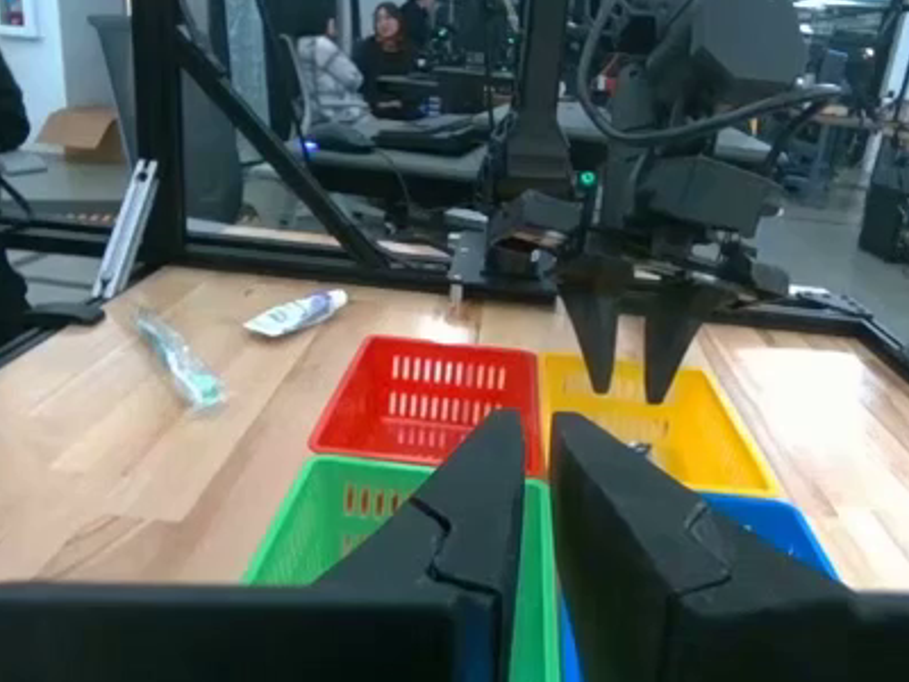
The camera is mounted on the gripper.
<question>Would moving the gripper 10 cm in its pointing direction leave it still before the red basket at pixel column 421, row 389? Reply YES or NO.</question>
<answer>YES</answer>
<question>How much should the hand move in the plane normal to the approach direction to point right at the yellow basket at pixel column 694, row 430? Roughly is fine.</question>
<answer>right 13 cm; down 18 cm</answer>
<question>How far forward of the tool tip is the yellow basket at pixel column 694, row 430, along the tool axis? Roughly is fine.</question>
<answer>32 cm</answer>
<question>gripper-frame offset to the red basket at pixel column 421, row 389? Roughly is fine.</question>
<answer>left 5 cm; down 16 cm; forward 34 cm</answer>
